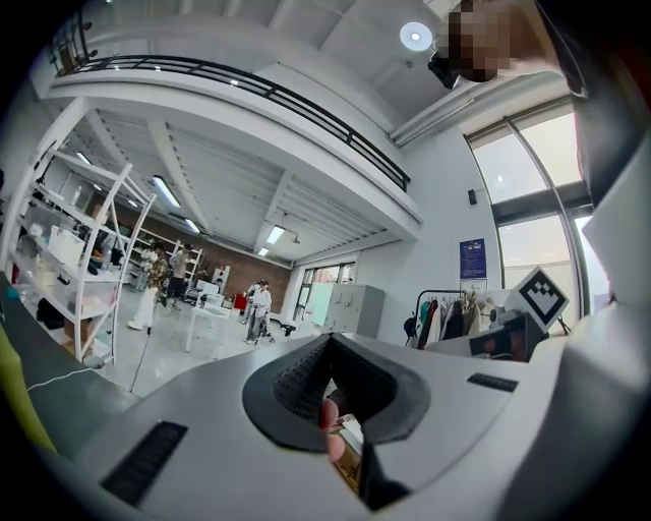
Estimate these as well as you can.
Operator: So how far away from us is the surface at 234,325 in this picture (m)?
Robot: 4.08 meters
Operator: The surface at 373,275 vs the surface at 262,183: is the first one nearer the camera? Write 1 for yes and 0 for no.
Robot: 0
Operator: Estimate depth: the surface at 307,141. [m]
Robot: 1.36 meters
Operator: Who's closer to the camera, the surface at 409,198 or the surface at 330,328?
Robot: the surface at 409,198
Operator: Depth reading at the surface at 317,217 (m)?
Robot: 2.83 meters
